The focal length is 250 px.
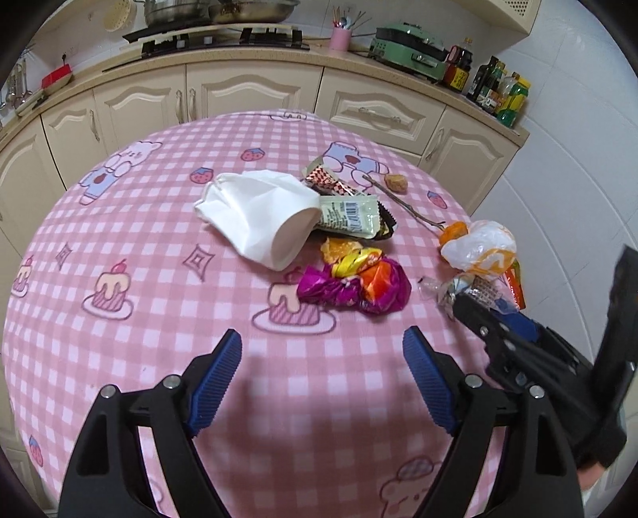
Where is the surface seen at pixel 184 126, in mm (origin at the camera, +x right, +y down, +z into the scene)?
(-207, -212, 284)

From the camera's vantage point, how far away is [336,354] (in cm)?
15.0

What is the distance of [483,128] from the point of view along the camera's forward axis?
2.087 ft

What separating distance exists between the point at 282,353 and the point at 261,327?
0.021 metres

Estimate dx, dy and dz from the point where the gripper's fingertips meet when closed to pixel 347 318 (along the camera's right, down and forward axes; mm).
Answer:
(18, 1, 36)

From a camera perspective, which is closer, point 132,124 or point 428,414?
point 428,414

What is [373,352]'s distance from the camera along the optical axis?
15.5cm

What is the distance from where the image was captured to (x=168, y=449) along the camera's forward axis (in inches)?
1.63

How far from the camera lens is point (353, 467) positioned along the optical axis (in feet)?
0.356

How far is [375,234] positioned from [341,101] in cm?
62.5

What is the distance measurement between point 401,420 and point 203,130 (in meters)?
0.397

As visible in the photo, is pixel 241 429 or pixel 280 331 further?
pixel 280 331

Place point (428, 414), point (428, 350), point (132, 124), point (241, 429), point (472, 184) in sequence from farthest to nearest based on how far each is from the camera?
point (472, 184), point (132, 124), point (428, 414), point (241, 429), point (428, 350)

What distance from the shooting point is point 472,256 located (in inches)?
6.52

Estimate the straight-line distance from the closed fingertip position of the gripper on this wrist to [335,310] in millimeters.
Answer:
39

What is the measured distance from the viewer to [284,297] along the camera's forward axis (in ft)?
0.546

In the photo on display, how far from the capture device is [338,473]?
105 millimetres

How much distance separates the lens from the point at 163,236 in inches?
6.80

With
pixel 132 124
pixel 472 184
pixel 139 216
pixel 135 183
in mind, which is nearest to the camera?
pixel 139 216

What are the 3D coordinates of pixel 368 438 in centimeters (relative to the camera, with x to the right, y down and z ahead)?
(2.9, 10.5, 12.1)

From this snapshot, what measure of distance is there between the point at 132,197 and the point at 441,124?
86.1cm

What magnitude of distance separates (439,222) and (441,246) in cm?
5.8

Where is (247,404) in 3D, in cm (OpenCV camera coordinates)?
(-4.3, 7.9, 12.1)

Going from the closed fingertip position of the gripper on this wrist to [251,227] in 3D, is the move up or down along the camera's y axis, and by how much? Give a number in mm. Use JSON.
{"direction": "up", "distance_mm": 59}

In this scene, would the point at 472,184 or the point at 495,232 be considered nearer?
the point at 495,232

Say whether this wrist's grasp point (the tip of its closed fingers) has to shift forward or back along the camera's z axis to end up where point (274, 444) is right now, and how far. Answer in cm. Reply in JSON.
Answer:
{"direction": "back", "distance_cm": 2.0}

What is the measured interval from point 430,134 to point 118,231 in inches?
34.38
